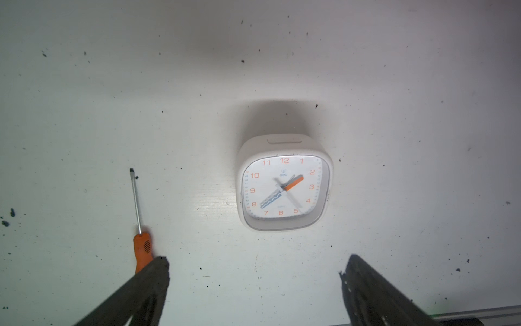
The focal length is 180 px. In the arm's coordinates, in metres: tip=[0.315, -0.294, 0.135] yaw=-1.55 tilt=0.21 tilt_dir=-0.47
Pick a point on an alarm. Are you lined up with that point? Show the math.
Alarm: at (285, 164)
Going straight down, the gripper lands at: (248, 192)
Gap right in the picture ~ 0.035 m
Gap up in the picture ~ 0.024 m
Picture right, in the arm's axes = (cos(yaw), sin(yaw)) = (cos(-1.55), sin(-1.55)) = (0.021, -1.000)
Picture up, in the arm's axes = (-sin(yaw), cos(yaw)) = (1.000, 0.021)
Move = gap right * picture right + gap up * picture up = 0.035 * (0.021, -1.000) + 0.024 * (1.000, 0.021) = (0.025, -0.034) m
Target = tip + move = (0.315, -0.294) + (0.025, -0.034) = (0.340, -0.328) m
Length of the move = sqrt(0.025**2 + (-0.034)**2) = 0.042 m
Lined up (within 0.02 m)? 0.042 >= 0.02, so no
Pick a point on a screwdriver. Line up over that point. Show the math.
Screwdriver: at (142, 239)
Going straight down, the gripper lands at: (248, 192)
Gap right in the picture ~ -0.121 m
Gap up in the picture ~ -0.062 m
Picture right, in the arm's axes = (cos(yaw), sin(yaw)) = (cos(-1.55), sin(-1.55)) = (0.021, -1.000)
Picture up, in the arm's axes = (-sin(yaw), cos(yaw)) = (1.000, 0.021)
Move = gap right * picture right + gap up * picture up = -0.121 * (0.021, -1.000) + (-0.062) * (1.000, 0.021) = (-0.065, 0.120) m
Target = tip + move = (0.315, -0.294) + (-0.065, 0.120) = (0.250, -0.174) m
Length of the move = sqrt((-0.065)**2 + 0.120**2) = 0.136 m
Lined up before the move (within 0.02 m)? 0.136 >= 0.02, so no
